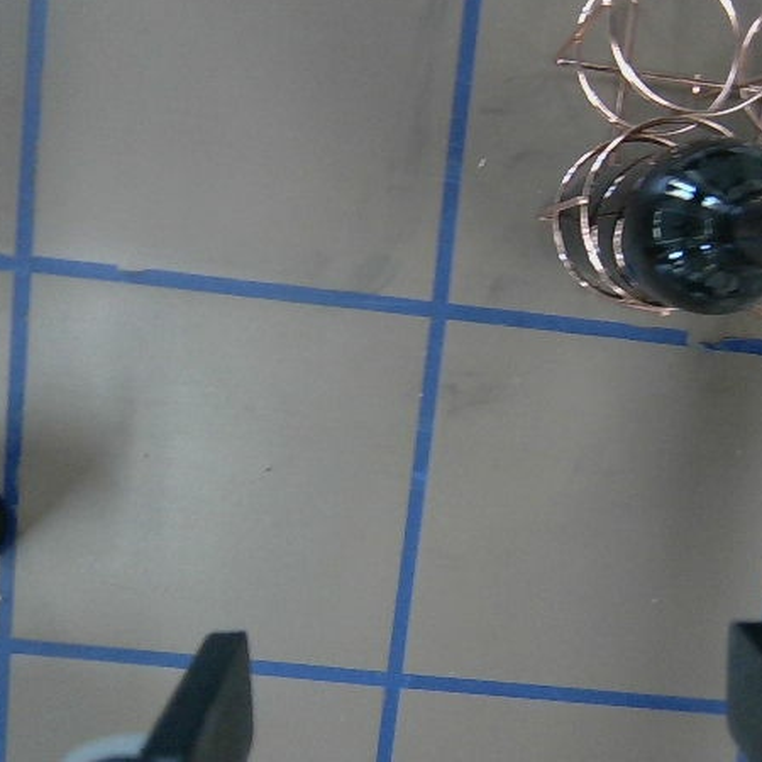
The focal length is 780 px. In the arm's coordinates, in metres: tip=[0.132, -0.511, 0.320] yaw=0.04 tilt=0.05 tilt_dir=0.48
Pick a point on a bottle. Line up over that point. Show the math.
Bottle: at (701, 224)
Spot straight below the gripper: (424, 413)
Gap right in the picture: about 0.099 m
Gap up in the picture: about 0.097 m
Picture right, in the arm's axes = (cos(yaw), sin(yaw)) = (cos(0.04), sin(0.04)) = (0.999, 0.040)
Picture up, in the arm's axes = (-sin(yaw), cos(yaw)) = (-0.040, 0.999)
Move = gap right * picture right + gap up * picture up = 0.099 * (0.999, 0.040) + 0.097 * (-0.040, 0.999) = (0.095, 0.101) m
Target = tip + move = (0.132, -0.511) + (0.095, 0.101) = (0.227, -0.410) m
Length of the move = sqrt(0.095^2 + 0.101^2) = 0.139 m
Lined up already (within 0.02 m)? 0.139 >= 0.02, so no
